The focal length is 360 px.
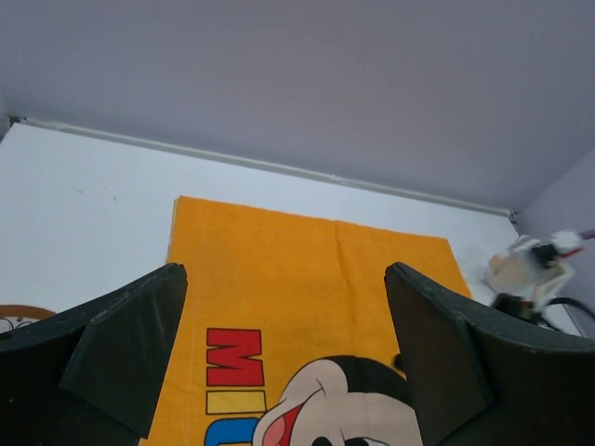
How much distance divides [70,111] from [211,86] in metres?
0.256

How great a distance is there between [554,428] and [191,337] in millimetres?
463

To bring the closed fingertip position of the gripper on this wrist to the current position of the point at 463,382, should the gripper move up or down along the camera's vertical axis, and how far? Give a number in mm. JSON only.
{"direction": "down", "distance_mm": 19}

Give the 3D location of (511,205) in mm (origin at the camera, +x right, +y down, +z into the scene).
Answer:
(559, -60, 954)

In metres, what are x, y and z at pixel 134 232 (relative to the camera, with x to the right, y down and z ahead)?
(-0.248, 0.007, 0.542)

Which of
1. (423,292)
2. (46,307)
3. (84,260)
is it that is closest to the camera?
(423,292)

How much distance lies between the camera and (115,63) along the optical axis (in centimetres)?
57.9

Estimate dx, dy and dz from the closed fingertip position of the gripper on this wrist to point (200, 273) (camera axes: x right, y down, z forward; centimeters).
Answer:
(-14.1, 5.0, 38.4)

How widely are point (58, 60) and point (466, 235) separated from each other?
2.796 ft

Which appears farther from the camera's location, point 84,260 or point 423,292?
point 84,260

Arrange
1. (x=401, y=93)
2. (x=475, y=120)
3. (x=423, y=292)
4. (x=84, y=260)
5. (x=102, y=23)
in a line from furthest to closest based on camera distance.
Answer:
(x=475, y=120), (x=401, y=93), (x=102, y=23), (x=84, y=260), (x=423, y=292)

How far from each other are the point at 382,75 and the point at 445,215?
1.231ft

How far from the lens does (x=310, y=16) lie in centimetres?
55.3

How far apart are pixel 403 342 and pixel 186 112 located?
0.634 meters

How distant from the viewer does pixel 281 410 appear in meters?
0.451

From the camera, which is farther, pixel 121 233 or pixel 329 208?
pixel 329 208

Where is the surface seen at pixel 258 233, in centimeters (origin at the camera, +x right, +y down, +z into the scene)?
(-7.0, 0.9, 62.1)

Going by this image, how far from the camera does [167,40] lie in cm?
56.0

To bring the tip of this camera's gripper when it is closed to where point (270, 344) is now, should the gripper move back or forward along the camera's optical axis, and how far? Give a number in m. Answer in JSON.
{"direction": "forward", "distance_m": 0.352}

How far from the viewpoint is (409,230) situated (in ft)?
2.514

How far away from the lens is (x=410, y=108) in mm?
696

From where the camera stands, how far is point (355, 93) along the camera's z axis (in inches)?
26.00

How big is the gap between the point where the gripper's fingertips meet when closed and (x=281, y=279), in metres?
0.433

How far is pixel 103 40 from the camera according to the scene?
55.1 cm

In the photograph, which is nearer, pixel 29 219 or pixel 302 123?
pixel 29 219

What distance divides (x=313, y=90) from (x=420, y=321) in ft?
1.987

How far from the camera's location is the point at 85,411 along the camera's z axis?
0.263 feet
